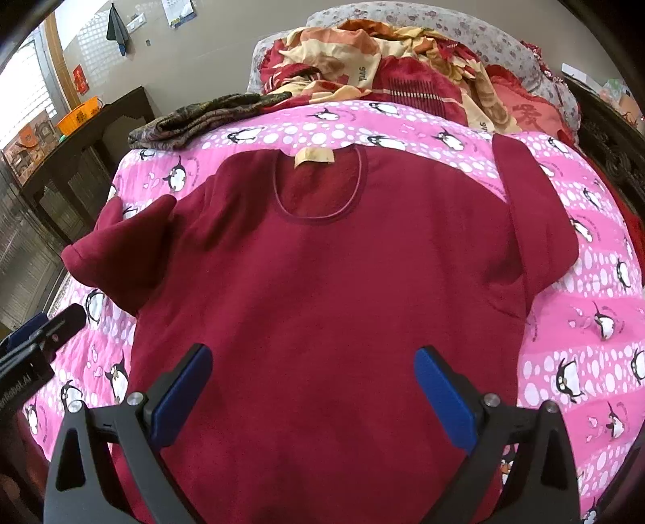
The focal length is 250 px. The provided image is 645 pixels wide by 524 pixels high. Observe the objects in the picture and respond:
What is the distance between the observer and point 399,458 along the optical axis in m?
0.128

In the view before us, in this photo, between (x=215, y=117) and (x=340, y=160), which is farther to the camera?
(x=215, y=117)

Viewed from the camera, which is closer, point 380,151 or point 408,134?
point 380,151

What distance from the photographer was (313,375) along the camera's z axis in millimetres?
170

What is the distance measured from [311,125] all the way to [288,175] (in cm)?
10.2

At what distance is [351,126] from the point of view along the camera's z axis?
0.287 m

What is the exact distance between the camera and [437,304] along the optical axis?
16.7 cm

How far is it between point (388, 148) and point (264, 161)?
13.7 centimetres

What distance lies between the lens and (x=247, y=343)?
18.7 centimetres

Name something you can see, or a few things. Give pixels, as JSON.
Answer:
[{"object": "pink penguin-print quilt", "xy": [572, 330]}]

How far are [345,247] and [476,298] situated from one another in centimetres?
11.9

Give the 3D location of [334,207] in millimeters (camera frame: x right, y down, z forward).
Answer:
(22, -64, 228)

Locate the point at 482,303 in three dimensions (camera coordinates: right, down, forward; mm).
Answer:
(139, 23, 164)

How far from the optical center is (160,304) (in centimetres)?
21.7

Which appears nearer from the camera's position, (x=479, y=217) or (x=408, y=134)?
(x=479, y=217)

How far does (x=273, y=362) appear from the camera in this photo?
17.9 centimetres

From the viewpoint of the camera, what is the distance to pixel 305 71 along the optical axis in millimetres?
435

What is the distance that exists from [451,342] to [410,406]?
0.180ft
